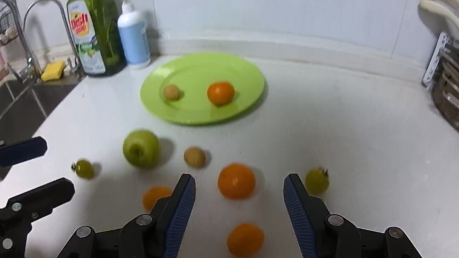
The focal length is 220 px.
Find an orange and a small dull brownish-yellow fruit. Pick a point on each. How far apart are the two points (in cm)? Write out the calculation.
Orange: at (237, 180), depth ≈ 21.1 cm
Small dull brownish-yellow fruit: at (194, 157), depth ≈ 25.0 cm
Gap across the image ≈ 5.4 cm
Depth gap = 25.0 - 21.1 = 3.9 cm
Straight-line distance = √(gap across the image² + depth gap²) = √(5.4² + 3.9²) = 6.7 cm
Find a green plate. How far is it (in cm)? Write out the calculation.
Location: (192, 72)
Edges: (140, 94), (264, 83)
Apparent span = √((264 - 140)² + (94 - 83)²) = 124 px
True span ≈ 21.8 cm
Distance = focal length · true span / apparent span = 220 · 21.8 / 124 = 38.7 cm
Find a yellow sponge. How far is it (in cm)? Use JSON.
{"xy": [58, 66], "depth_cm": 48.6}
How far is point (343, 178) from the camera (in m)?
0.25
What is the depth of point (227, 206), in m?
0.23
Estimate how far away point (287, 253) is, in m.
0.18
